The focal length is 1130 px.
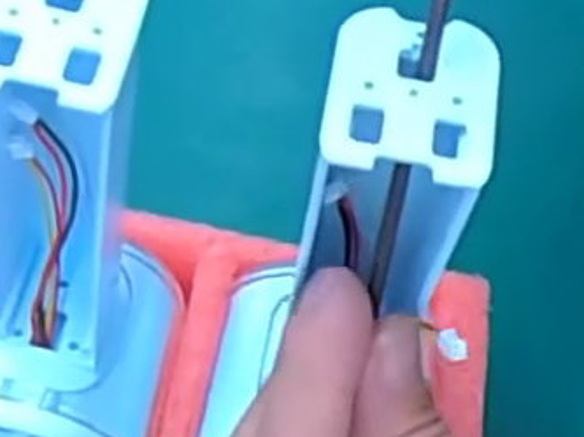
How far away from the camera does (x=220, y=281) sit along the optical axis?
0.294m

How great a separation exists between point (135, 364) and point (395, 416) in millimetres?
85

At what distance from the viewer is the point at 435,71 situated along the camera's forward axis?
0.180 meters

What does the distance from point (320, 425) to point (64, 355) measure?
0.086 m

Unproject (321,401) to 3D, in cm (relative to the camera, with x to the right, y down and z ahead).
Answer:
(0.5, 3.0, 18.4)

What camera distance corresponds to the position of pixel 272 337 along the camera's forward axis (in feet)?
0.875

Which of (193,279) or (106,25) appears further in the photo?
(193,279)

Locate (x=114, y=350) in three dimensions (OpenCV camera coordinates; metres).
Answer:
(-0.041, 0.030, 0.257)

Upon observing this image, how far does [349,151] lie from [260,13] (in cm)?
25.2

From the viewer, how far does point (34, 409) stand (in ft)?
0.788

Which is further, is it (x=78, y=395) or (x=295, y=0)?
(x=295, y=0)

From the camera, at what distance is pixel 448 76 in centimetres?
18.0

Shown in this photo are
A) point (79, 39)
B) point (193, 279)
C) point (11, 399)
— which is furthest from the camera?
point (193, 279)

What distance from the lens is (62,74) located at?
0.173 m

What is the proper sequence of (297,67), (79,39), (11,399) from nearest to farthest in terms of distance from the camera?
(79,39) < (11,399) < (297,67)

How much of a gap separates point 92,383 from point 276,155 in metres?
0.141

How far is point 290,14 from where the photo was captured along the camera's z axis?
1.354 ft

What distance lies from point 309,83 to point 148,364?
6.11 inches

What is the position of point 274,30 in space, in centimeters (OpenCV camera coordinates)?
(-0.6, -6.7, 40.9)

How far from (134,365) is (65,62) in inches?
4.14

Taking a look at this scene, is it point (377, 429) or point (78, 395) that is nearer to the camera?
point (377, 429)

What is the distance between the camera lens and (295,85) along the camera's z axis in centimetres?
39.2

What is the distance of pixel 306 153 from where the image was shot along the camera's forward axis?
0.373m
